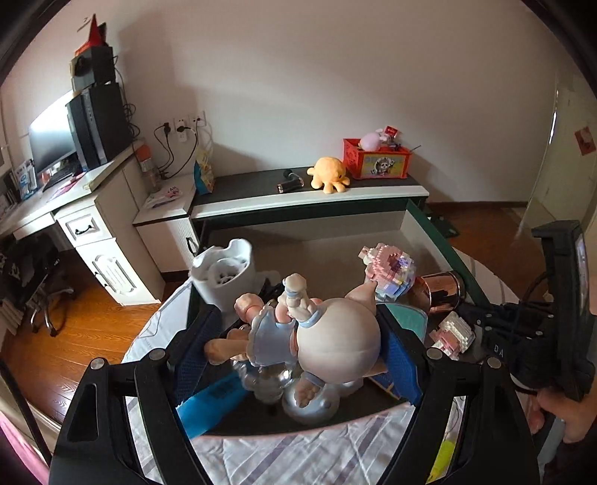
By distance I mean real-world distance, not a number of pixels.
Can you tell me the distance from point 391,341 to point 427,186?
5.722ft

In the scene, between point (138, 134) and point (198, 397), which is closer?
point (198, 397)

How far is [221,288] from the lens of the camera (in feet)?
0.558

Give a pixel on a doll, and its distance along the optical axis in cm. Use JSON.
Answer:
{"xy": [317, 335], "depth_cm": 7.9}

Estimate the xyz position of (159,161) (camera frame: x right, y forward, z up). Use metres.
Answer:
(-0.736, 1.043, 0.460)

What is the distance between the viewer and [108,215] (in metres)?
0.693

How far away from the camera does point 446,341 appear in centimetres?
16.9

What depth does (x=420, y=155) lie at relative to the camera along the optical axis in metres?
1.288

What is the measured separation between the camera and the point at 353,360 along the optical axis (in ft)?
0.242

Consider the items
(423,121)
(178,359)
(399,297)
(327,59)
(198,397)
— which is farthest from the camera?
(423,121)

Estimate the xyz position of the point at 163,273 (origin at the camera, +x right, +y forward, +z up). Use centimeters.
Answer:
(-71.8, 112.1, -15.1)

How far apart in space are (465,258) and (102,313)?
1611 mm

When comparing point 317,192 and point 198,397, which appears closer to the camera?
point 198,397

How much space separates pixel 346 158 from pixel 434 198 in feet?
2.903

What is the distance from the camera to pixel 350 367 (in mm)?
74

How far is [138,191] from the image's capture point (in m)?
0.927

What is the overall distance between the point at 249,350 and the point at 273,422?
114mm

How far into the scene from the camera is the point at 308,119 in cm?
107.4
